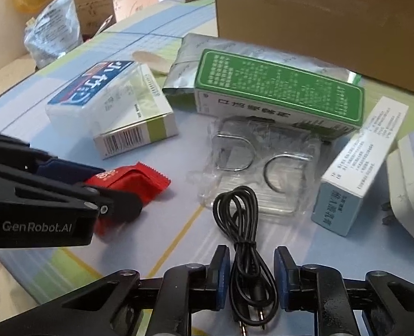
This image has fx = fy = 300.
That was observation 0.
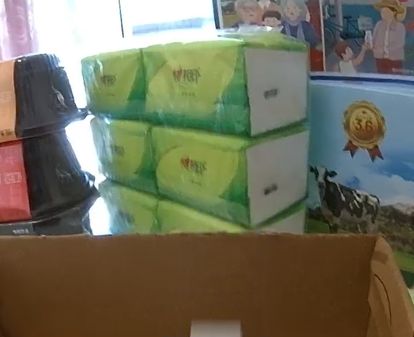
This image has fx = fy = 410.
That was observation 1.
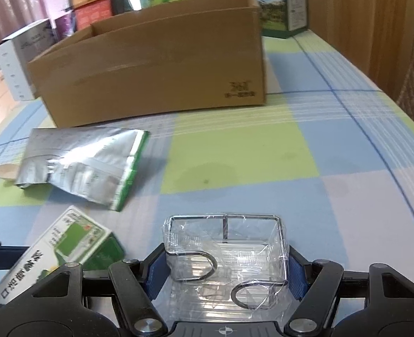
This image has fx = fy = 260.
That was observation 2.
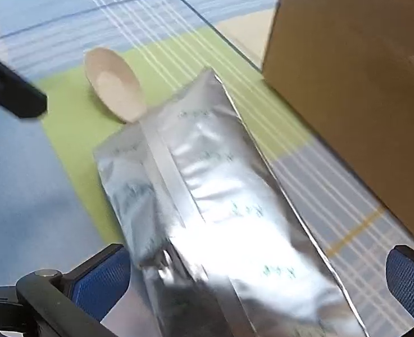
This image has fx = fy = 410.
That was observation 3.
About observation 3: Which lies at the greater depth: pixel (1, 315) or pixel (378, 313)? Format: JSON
{"answer": "pixel (378, 313)"}
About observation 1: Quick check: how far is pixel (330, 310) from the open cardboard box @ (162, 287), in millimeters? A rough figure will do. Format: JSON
{"answer_mm": 123}
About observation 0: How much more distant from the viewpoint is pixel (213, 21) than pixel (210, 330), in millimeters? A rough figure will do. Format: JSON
{"answer_mm": 363}
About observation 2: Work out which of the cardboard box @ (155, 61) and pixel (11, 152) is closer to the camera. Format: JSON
{"answer": "cardboard box @ (155, 61)"}
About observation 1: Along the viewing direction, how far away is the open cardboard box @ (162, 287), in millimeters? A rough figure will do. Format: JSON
{"answer_mm": 292}
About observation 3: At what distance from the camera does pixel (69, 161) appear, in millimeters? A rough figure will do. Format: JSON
{"answer_mm": 239}
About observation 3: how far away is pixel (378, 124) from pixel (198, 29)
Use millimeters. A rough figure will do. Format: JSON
{"answer_mm": 182}
